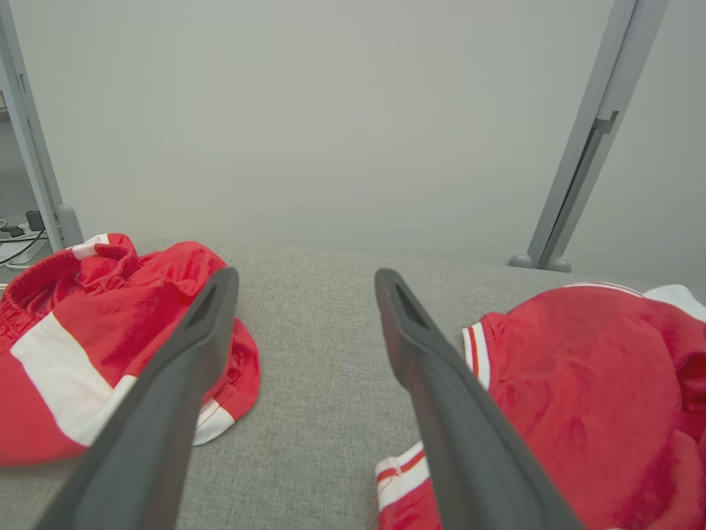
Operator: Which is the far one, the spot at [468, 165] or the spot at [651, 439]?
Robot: the spot at [468, 165]
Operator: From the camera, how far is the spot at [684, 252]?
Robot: 669 mm
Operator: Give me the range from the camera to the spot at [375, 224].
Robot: 688 mm
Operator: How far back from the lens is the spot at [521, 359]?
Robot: 254 mm
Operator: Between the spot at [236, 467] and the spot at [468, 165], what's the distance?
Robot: 576 mm
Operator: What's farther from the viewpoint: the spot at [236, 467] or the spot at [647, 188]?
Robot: the spot at [647, 188]
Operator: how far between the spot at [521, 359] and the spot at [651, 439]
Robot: 81 mm
